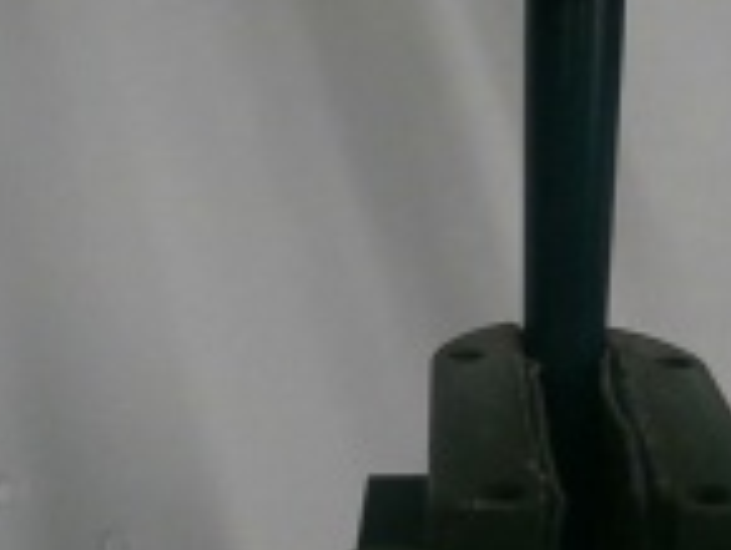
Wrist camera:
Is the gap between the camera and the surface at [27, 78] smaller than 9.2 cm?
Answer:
nope
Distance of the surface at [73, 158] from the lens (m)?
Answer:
approximately 0.164 m
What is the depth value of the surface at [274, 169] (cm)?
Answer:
approximately 17.4 cm
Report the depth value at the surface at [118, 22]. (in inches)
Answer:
approximately 7.1 in
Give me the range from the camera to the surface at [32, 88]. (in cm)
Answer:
approximately 16.9 cm
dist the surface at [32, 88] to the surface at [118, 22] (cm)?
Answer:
approximately 1.9 cm
